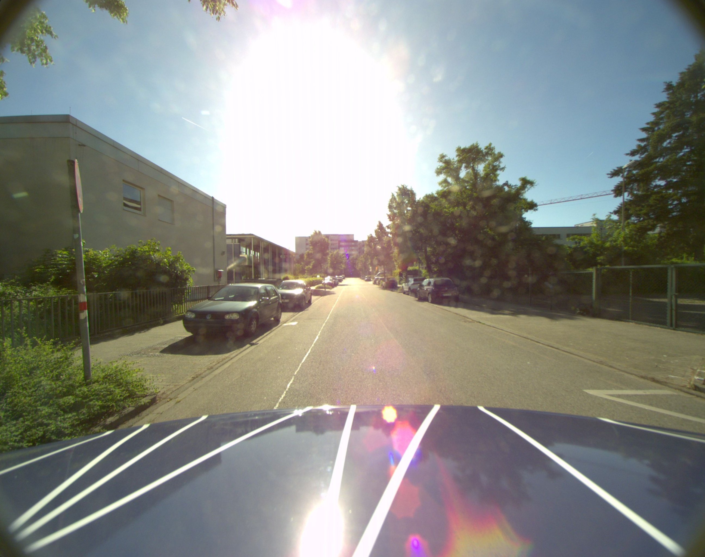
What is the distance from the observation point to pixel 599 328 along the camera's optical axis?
296 inches

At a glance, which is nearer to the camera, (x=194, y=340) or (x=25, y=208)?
(x=194, y=340)

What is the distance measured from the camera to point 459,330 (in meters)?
8.07

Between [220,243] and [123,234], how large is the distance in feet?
30.3

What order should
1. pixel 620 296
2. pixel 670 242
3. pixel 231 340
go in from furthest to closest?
1. pixel 670 242
2. pixel 620 296
3. pixel 231 340

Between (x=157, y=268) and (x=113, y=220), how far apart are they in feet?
20.0

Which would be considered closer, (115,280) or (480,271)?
(115,280)

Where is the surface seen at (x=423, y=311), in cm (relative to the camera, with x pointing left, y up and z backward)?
(-344, -151, -1221)

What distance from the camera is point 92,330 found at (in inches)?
246

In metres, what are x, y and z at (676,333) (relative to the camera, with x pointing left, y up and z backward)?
(-8.46, -1.37, -6.50)

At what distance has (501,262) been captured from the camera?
64.4 ft

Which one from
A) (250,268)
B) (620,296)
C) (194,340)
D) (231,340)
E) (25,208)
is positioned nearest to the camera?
(231,340)

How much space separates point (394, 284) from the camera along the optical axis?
106 feet

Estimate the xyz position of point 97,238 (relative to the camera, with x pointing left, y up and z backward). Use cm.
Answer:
(1160, 193, -1121)

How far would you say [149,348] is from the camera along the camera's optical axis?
20.0ft

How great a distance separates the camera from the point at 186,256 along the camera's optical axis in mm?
17188

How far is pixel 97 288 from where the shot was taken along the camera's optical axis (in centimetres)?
865

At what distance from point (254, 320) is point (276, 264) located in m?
39.0

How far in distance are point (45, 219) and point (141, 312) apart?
22.7 ft

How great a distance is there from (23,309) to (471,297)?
70.4ft

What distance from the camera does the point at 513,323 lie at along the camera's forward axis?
344 inches

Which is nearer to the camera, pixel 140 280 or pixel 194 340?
pixel 194 340

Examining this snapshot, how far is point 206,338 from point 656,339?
12.0 metres
